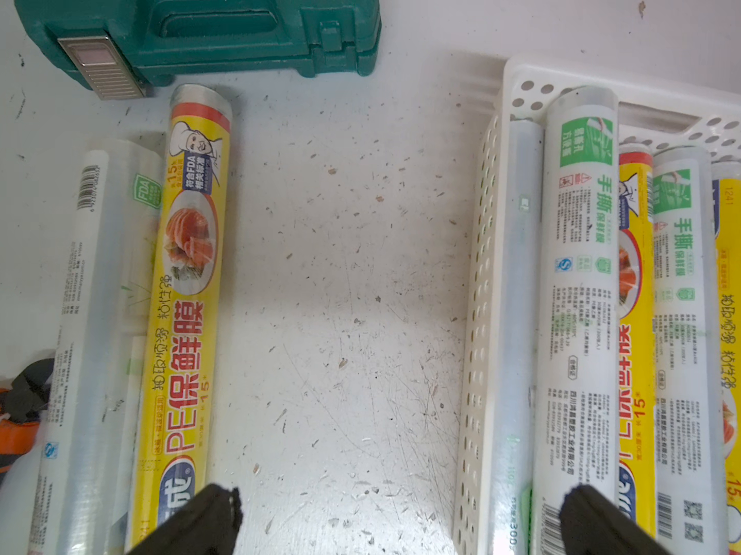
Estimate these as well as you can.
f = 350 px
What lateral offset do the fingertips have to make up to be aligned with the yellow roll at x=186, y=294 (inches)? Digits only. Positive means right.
-5.5
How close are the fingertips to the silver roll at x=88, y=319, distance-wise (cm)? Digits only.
22.6
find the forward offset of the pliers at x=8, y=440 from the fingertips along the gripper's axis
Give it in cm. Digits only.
10.0
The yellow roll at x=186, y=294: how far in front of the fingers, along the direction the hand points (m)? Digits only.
0.145
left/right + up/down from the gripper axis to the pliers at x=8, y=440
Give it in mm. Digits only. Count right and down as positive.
(-252, 84)
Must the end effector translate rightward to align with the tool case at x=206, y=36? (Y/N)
N
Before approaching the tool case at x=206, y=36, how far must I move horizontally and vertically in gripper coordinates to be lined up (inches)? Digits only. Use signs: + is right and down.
(-6.1, -5.7)
